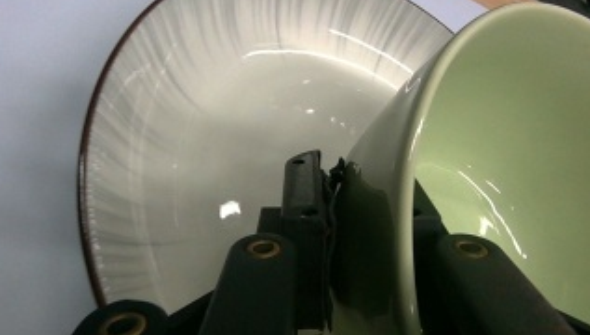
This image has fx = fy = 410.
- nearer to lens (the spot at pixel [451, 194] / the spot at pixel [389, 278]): spot at pixel [389, 278]
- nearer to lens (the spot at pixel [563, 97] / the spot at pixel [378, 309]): spot at pixel [378, 309]
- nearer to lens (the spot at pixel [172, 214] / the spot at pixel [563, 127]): spot at pixel [172, 214]
